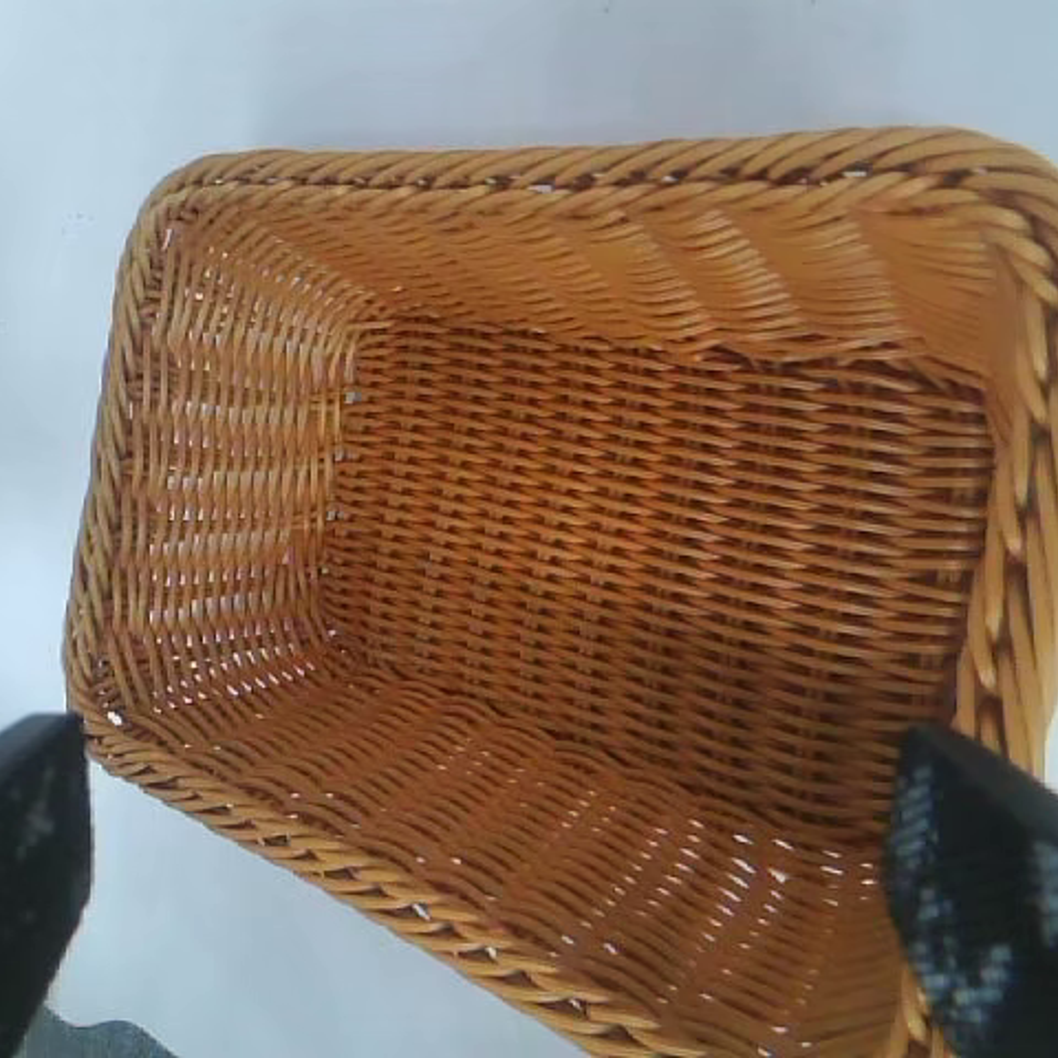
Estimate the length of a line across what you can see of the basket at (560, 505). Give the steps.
Real size ≈ 18.5 cm
Opposite edges: (516, 1006), (644, 147)
Apparent size = √((644 - 516)² + (1006 - 147)²) = 868 px
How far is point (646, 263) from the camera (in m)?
0.279
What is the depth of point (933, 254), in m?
0.221
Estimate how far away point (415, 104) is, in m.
0.392
